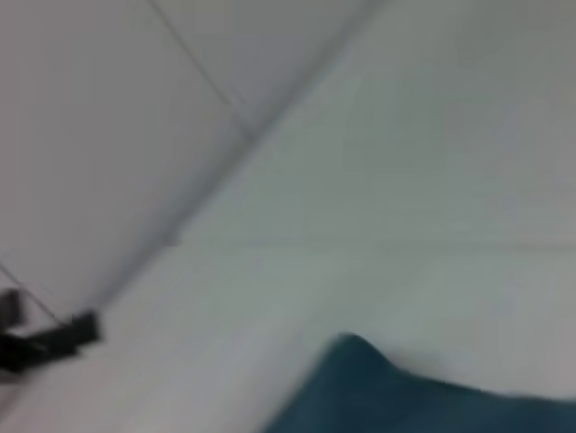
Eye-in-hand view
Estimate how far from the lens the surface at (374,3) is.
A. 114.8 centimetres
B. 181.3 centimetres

A

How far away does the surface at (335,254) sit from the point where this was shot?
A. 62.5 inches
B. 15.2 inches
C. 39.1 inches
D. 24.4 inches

D

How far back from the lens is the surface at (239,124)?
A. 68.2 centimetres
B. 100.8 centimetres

B

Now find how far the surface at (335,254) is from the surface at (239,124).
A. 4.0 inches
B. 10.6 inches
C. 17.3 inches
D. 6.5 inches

C

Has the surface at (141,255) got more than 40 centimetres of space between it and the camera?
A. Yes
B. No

A

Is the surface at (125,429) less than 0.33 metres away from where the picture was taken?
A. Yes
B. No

B

